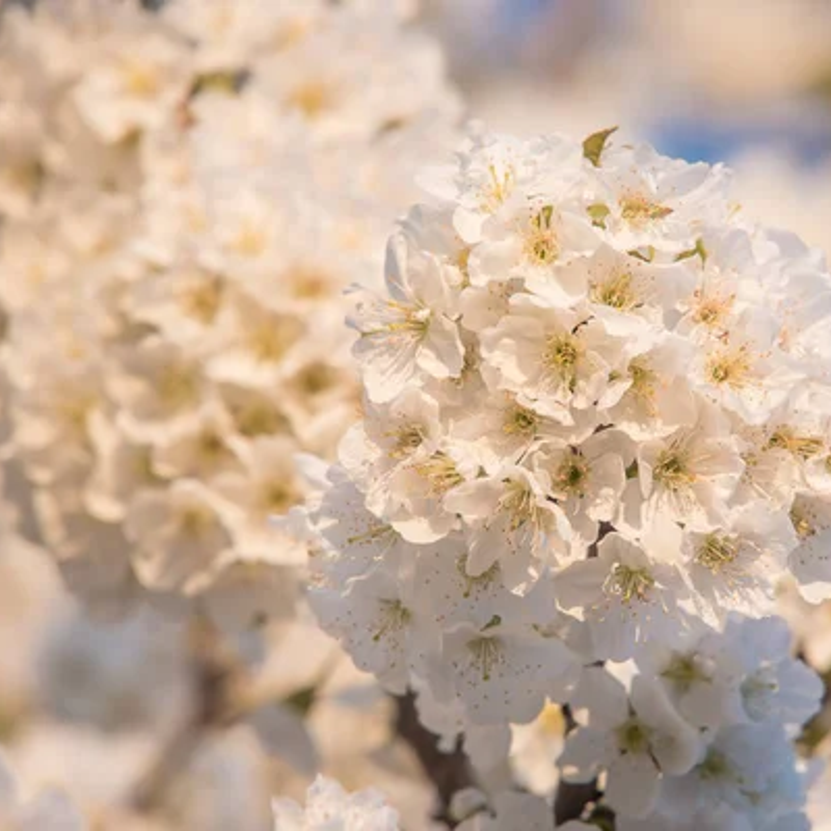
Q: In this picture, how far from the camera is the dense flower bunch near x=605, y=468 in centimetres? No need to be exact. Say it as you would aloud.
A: forty-eight centimetres
